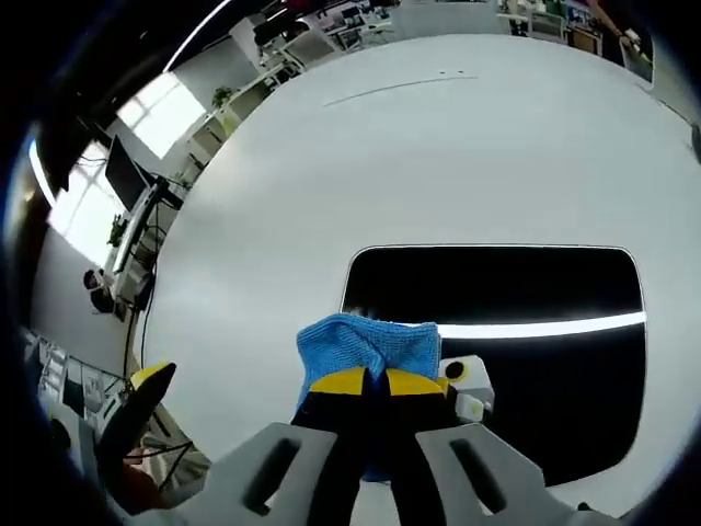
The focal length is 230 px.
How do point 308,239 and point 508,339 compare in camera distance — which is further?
point 308,239

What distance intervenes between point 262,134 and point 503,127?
498 millimetres

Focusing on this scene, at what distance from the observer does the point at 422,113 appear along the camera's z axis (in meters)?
0.24

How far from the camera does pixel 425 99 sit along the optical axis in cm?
26.0

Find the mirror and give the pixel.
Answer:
(526, 351)

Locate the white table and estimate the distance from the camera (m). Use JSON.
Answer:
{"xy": [438, 143], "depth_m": 0.207}

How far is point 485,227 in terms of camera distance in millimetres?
150

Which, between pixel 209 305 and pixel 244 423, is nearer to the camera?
pixel 244 423

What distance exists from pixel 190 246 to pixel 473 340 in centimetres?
45.9

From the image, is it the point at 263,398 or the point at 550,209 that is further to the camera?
the point at 263,398

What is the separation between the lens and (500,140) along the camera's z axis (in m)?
0.18

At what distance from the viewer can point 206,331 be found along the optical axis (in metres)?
0.22

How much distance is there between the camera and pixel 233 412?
0.530ft

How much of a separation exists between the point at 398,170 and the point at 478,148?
0.09m

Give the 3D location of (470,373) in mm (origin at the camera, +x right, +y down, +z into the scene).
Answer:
(60, 60, 110)

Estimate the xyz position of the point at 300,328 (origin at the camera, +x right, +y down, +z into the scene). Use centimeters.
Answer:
(-4.9, 4.9, 17.4)

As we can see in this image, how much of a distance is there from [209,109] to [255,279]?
199.71 inches

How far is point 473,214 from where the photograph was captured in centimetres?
15.8

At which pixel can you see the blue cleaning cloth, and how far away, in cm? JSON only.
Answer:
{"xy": [370, 345], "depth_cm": 10.9}

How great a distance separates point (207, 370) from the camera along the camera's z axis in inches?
7.72
